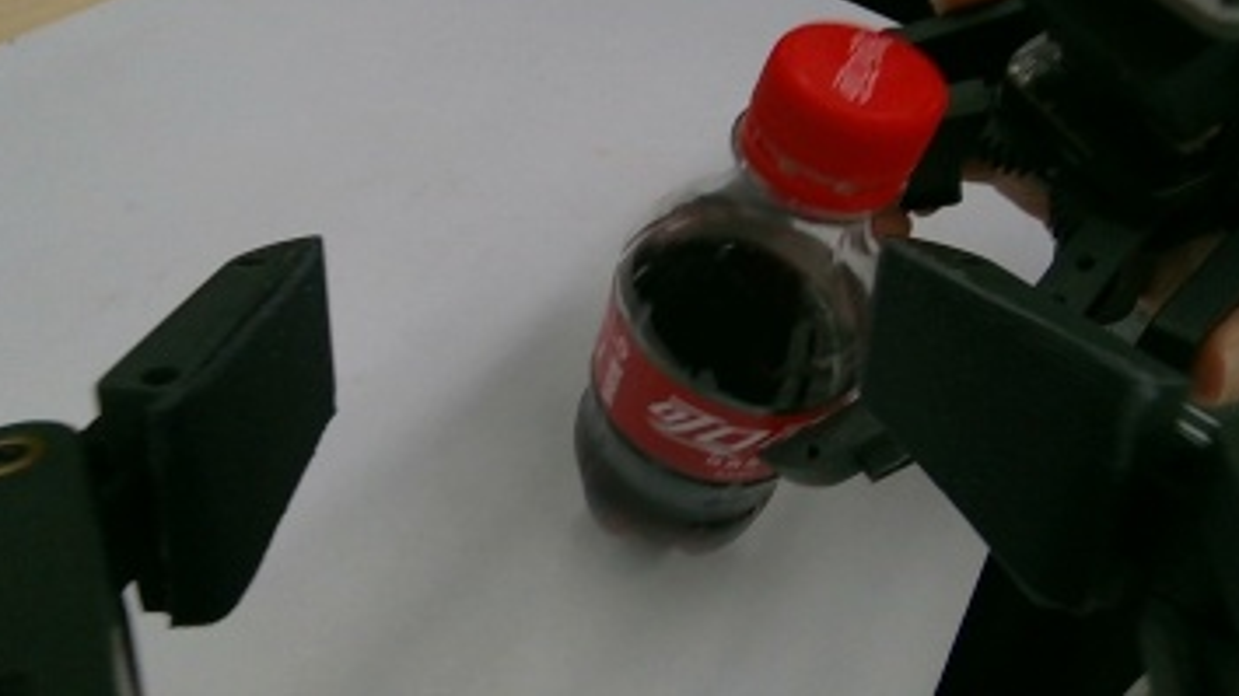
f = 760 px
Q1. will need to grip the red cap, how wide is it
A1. 29 mm wide.

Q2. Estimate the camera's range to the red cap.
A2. Depth: 123 mm.

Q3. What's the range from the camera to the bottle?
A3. Somewhere near 157 mm.

